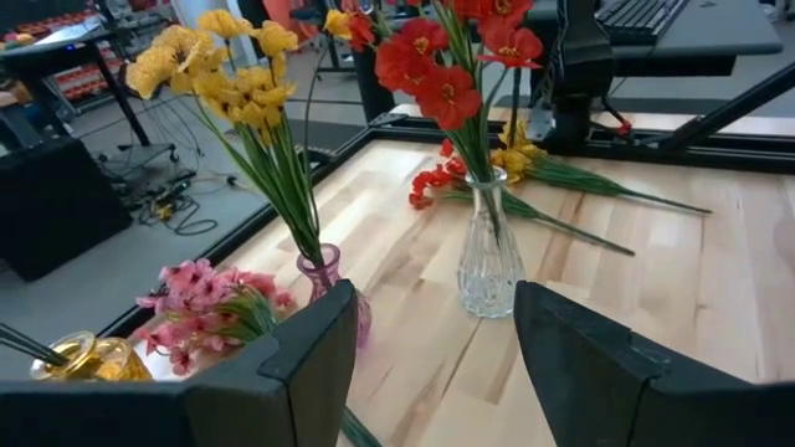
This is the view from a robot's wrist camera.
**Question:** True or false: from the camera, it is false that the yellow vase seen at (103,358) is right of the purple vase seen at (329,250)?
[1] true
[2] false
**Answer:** 1

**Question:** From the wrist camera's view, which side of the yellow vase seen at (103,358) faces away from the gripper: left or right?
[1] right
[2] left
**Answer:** 2

